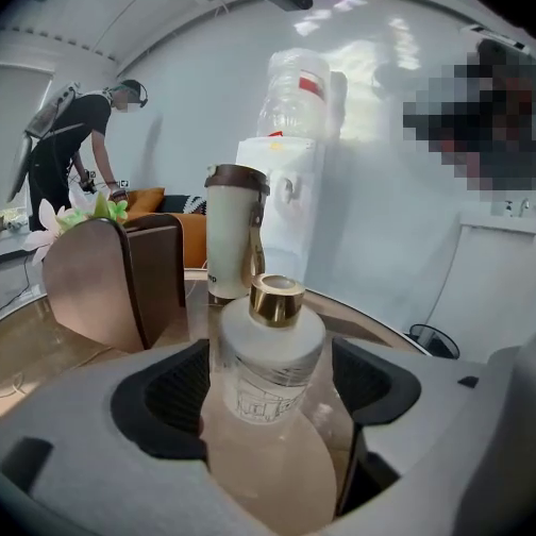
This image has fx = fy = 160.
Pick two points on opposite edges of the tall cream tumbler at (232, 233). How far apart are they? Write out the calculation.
Actual span ~ 7.0 cm
Edges: (206, 233), (258, 233)
Span in pixels = 258 - 206 = 52 px
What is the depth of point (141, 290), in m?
0.121
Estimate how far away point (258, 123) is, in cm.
53.5
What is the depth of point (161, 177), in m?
1.038
